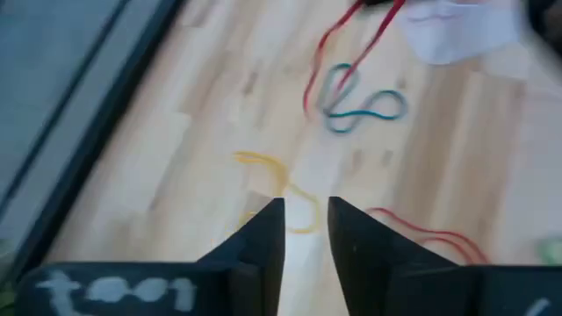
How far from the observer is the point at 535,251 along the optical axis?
214 millimetres

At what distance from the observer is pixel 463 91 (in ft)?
0.866

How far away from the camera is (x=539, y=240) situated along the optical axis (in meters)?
0.216

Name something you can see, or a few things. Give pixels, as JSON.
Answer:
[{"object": "yellow band", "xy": [281, 177]}]

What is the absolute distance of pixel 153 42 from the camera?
0.364 meters

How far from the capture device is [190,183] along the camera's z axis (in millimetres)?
299

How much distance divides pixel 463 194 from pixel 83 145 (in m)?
0.397

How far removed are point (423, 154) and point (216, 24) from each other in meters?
0.292

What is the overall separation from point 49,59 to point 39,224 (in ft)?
6.349

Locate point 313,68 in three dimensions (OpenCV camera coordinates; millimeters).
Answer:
(32, -100, 309)

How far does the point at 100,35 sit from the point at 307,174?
1989 millimetres

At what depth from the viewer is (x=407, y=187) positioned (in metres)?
0.249

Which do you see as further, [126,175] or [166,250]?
[126,175]

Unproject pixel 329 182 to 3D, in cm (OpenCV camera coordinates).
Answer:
(4.4, 2.0, 26.7)

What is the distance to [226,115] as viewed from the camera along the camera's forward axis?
316 millimetres

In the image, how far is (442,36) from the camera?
0.937 feet

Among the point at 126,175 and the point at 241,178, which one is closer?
the point at 241,178

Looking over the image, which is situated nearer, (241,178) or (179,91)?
(241,178)
